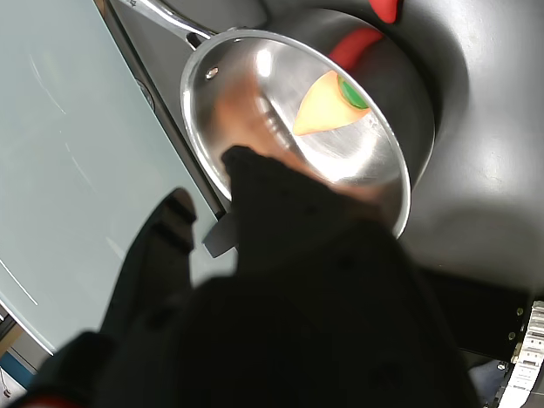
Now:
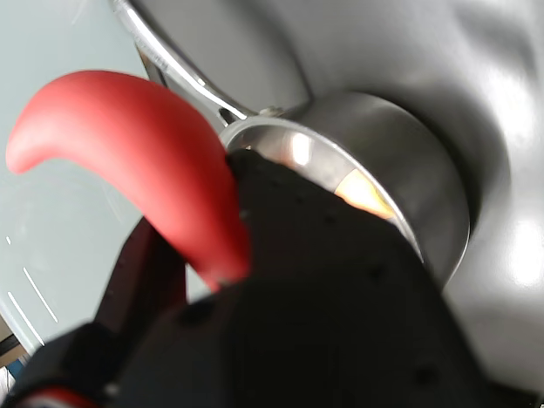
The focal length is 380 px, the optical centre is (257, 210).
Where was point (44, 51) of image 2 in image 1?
[4, 15]
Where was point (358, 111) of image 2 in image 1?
[321, 21]
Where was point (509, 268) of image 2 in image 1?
[478, 163]
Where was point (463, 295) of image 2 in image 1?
[436, 193]
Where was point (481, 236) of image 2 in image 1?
[447, 133]
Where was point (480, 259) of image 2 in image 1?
[449, 155]
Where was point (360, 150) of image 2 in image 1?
[328, 50]
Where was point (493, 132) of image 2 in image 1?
[448, 36]
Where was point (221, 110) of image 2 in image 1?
[188, 35]
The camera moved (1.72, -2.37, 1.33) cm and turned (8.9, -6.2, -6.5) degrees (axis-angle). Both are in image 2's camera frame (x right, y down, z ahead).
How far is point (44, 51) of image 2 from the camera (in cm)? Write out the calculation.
In image 1: (4, 15)
Lens distortion: too large to triangulate
Depth by eye ≈ 40.8 cm
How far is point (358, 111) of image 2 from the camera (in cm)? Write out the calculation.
In image 1: (321, 21)
Lens distortion: too large to triangulate
Depth by eye ≈ 22.5 cm
